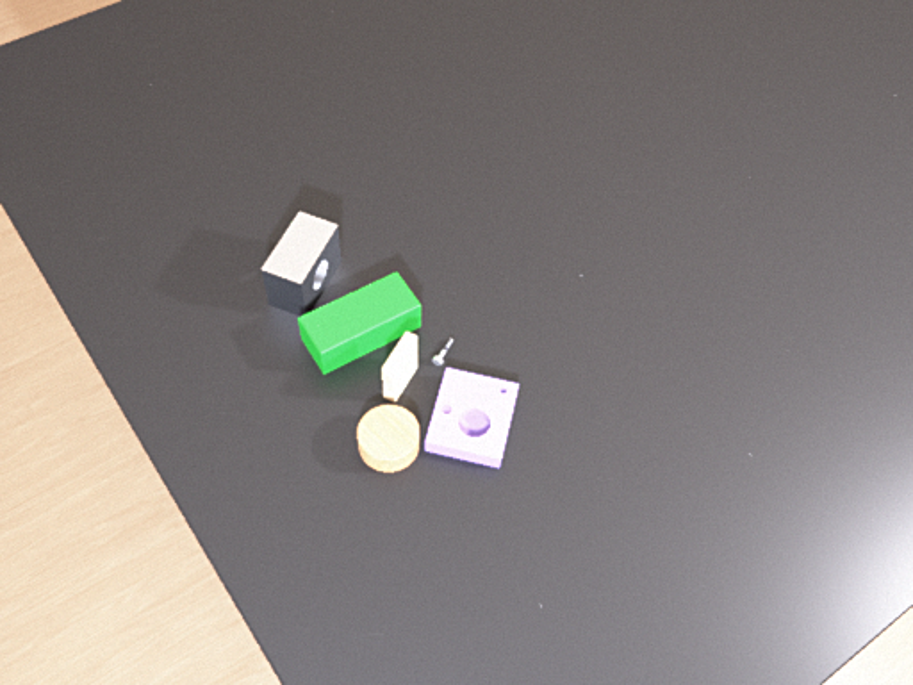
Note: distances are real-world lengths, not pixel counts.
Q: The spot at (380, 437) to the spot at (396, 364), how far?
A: roughly 2.5 inches
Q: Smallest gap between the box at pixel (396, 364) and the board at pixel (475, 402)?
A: roughly 1.1 inches
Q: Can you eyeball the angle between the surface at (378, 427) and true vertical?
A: roughly 90°
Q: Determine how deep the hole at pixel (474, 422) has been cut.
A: roughly 0.5 inches
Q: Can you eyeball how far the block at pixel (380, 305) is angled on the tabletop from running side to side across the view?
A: roughly 32°
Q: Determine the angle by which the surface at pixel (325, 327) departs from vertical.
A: roughly 90°
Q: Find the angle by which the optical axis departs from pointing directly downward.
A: roughly 33°
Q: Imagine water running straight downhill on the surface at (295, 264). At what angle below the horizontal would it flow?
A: roughly 0°
